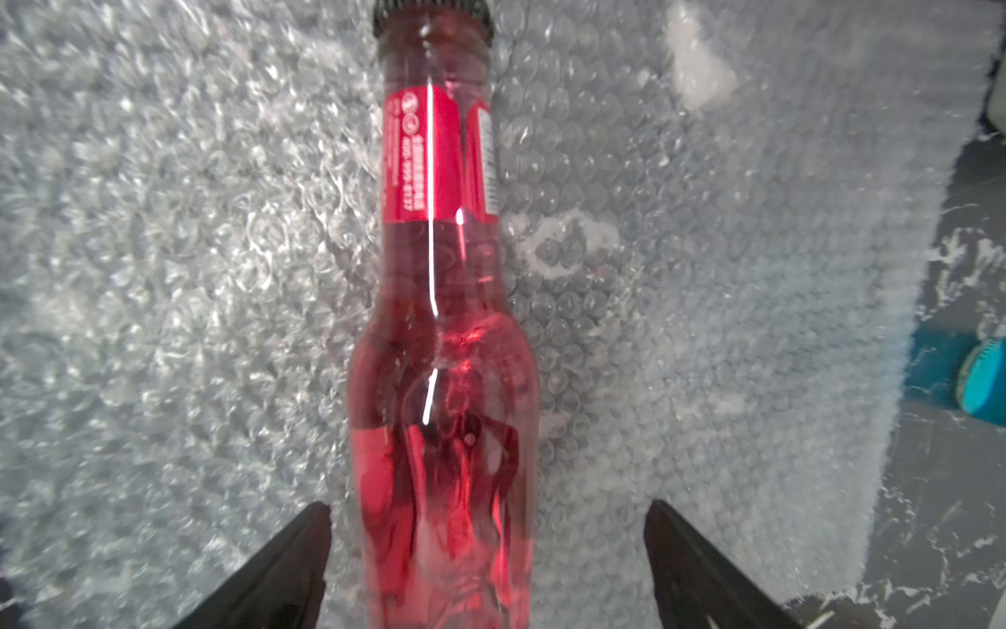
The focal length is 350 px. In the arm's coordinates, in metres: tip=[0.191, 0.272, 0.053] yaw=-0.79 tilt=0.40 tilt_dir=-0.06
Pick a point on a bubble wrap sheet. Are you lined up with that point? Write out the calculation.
Bubble wrap sheet: at (728, 142)
Spot straight below the gripper: (456, 433)
Gap right in the picture ≈ 0.115 m
Gap up in the picture ≈ 0.108 m
Picture right, in the arm's axes = (cos(yaw), sin(yaw)) = (cos(-0.79), sin(-0.79)) = (0.704, -0.710)
Picture up, in the arm's axes = (-sin(yaw), cos(yaw)) = (0.710, 0.704)
Move = gap right * picture right + gap up * picture up = 0.115 * (0.704, -0.710) + 0.108 * (0.710, 0.704) = (0.158, -0.006) m
Target = tip + move = (0.191, 0.272) + (0.158, -0.006) = (0.349, 0.266) m
Length of the move = sqrt(0.158^2 + (-0.006)^2) = 0.158 m
Lined up (within 0.02 m)? 0.158 >= 0.02, so no
